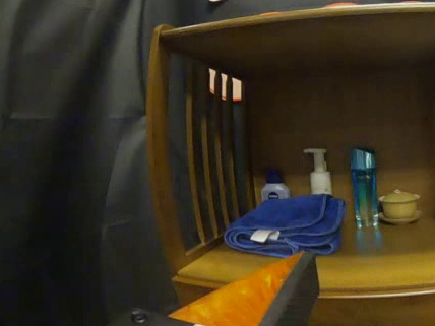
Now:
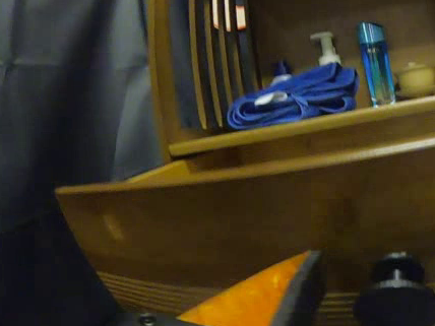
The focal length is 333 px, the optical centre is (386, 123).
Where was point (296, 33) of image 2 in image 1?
[290, 138]
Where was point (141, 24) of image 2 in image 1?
[139, 74]
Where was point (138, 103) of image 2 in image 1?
[131, 155]
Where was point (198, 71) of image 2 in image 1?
[198, 195]
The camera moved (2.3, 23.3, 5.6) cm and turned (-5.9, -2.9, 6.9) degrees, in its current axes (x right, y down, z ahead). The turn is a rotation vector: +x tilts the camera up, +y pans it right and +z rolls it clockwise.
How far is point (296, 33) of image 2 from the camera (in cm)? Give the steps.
Match in image 1: (290, 138)
Lens distortion: too large to triangulate
Estimated depth ≈ 74.5 cm
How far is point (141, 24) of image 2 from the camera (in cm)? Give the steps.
Match in image 1: (139, 74)
Lens distortion: too large to triangulate
Estimated depth ≈ 102.3 cm
